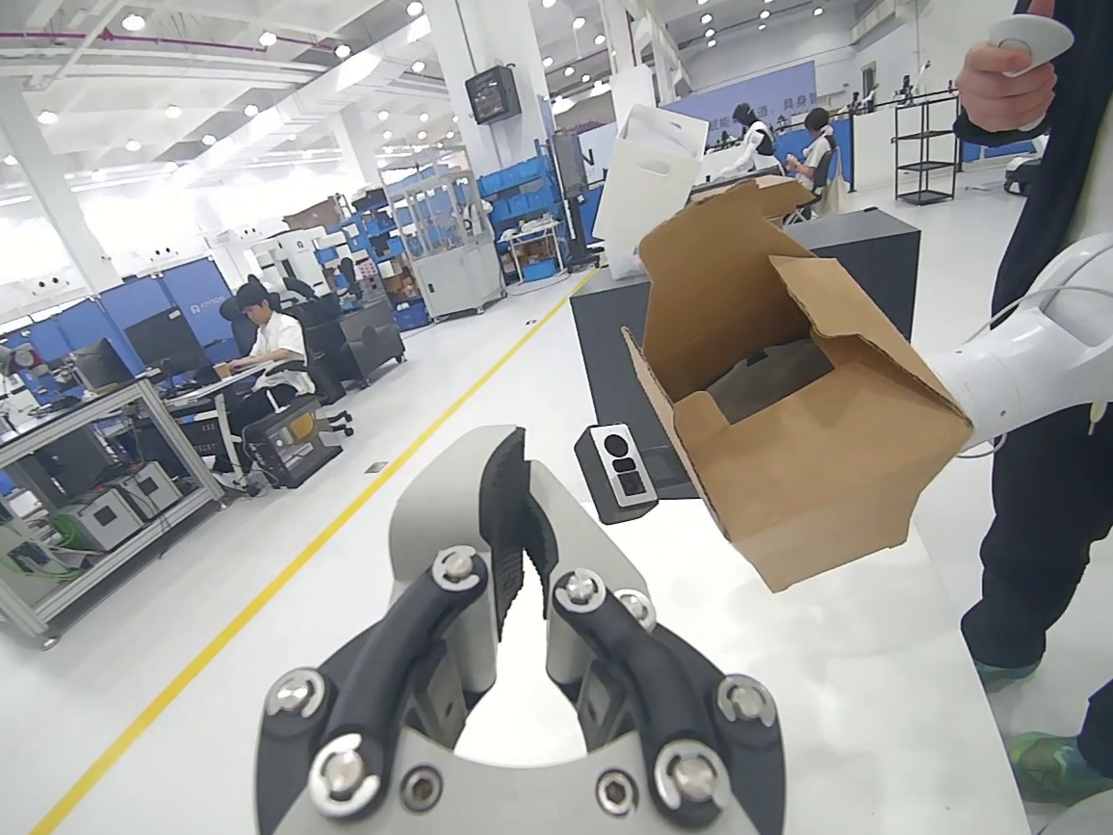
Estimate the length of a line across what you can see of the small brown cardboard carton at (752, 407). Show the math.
Physical size: about 8.2 cm
Endpoints: (684, 465), (874, 305)
Size in pixels = sqrt((874 - 684)^2 + (465 - 305)^2) = 248 px
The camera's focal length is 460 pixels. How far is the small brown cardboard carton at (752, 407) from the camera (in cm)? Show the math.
Depth = focal length * physical size / size in pixels = 460 * 8.2 / 248 = 15.2 cm
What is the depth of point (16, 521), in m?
2.10
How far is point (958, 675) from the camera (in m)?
0.39
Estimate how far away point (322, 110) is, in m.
6.41
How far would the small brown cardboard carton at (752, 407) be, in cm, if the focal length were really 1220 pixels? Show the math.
Depth = focal length * physical size / size in pixels = 1220 * 8.2 / 248 = 40.3 cm
